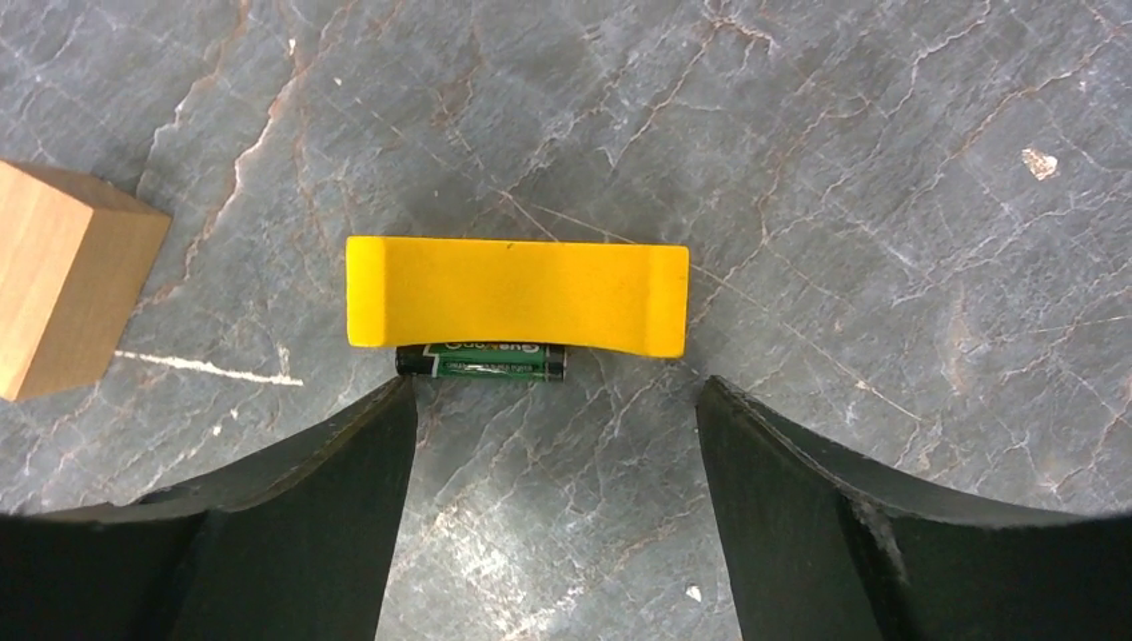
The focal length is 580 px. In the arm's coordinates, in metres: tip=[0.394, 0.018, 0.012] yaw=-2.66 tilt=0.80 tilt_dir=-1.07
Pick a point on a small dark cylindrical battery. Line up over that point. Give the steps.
Small dark cylindrical battery: pixel (521, 361)
Going straight down, the gripper lands at: (557, 384)
Error right in the image: about -0.008 m
Error up in the image: about 0.008 m
Image right, in the arm's axes = (cos(yaw), sin(yaw)) = (cos(-2.66), sin(-2.66)) = (-0.886, -0.463)
Image up, in the arm's axes = (-sin(yaw), cos(yaw)) = (0.463, -0.886)
Move = error right * image right + error up * image up = -0.008 * (-0.886, -0.463) + 0.008 * (0.463, -0.886) = (0.011, -0.003) m
Target = tip + move = (0.394, 0.018) + (0.011, -0.003) = (0.405, 0.015) m
Length of the move = sqrt(0.011^2 + (-0.003)^2) = 0.011 m
Lined up before the move (within 0.02 m)? 0.011 < 0.02, so yes
